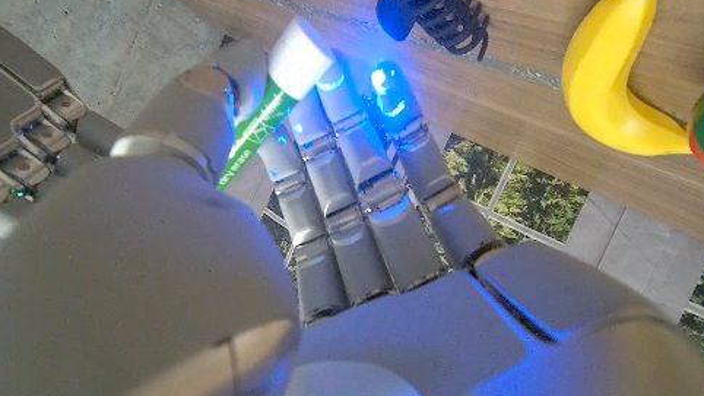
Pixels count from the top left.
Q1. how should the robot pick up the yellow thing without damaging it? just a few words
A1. gently, around the middle

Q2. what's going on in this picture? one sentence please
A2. a grey robot hand lit by blue light is holding a green and white dry erase marker, with a wooden surface behind it that has a yellow banana and some other items on it.

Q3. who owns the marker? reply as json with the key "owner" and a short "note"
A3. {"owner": null, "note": "can't tell from the photo"}

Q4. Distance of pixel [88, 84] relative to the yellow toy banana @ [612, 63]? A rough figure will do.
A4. 37 inches.

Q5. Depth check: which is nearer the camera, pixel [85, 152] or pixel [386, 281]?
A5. Pixel [386, 281].

